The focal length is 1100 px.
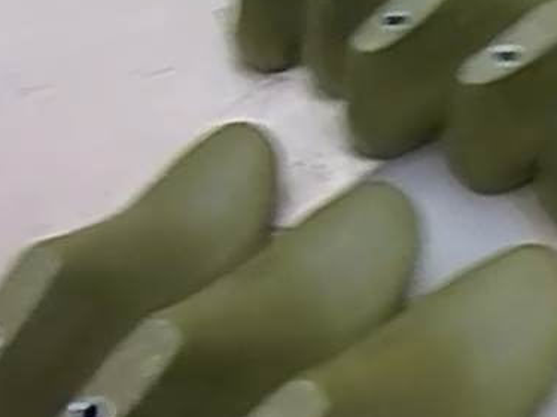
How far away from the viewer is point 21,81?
75.1 cm

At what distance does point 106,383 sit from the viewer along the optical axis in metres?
0.483

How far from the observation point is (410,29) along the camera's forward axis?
0.617m

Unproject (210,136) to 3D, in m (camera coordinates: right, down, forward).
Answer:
(-0.039, -0.043, 0.647)

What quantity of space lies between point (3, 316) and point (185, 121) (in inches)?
8.74

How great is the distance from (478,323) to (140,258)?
0.557ft

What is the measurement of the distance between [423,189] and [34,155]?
24.2cm

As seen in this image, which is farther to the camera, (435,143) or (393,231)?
(435,143)

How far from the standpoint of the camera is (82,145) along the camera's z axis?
685mm

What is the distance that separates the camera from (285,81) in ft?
2.347

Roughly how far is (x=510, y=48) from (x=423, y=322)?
16.2 cm

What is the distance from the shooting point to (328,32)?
26.55 inches

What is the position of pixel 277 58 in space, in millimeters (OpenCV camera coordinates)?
(0, -99, 726)

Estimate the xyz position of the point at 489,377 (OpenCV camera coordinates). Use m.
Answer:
(0.102, 0.082, 0.531)

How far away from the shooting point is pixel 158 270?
550 mm

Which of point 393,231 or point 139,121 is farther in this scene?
point 139,121

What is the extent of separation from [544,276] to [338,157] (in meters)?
0.161

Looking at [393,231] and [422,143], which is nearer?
[393,231]

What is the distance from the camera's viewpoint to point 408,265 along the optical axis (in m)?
0.558

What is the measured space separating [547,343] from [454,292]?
5.2 cm

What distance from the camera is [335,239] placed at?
566mm
